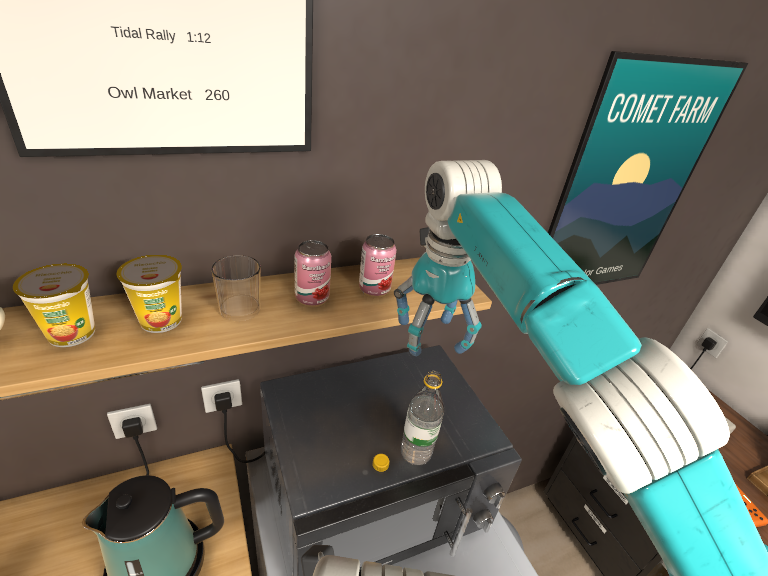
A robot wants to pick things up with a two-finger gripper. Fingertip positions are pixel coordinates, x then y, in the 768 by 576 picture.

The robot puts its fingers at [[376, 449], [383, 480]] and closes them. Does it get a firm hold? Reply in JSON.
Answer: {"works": true}

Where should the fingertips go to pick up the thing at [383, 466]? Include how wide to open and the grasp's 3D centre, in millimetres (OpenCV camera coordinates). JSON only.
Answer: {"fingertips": [[377, 452], [384, 476]], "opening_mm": 51, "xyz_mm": [-6, 335, 848]}

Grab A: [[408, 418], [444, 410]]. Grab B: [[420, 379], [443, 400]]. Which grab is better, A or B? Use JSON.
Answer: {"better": "B", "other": "misses"}

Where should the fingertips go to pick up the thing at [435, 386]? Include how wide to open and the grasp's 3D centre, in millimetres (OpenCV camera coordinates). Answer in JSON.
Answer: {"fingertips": [[410, 382], [450, 400]], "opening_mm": 75, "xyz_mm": [81, 179, 774]}

